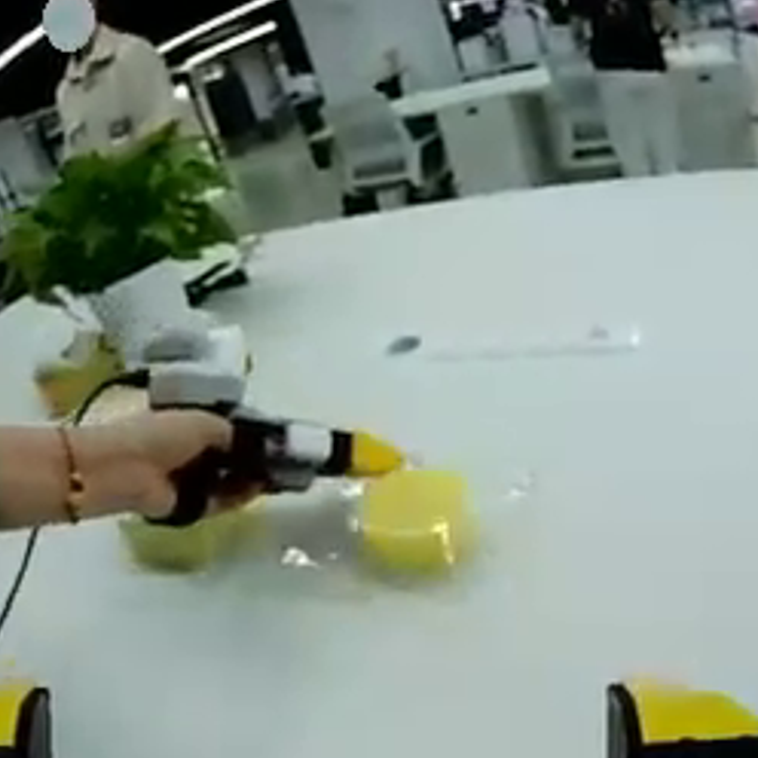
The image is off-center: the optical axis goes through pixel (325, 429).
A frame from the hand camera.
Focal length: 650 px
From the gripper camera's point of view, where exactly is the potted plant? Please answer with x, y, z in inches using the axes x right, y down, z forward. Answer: (-11.7, -10.3, 33.3)
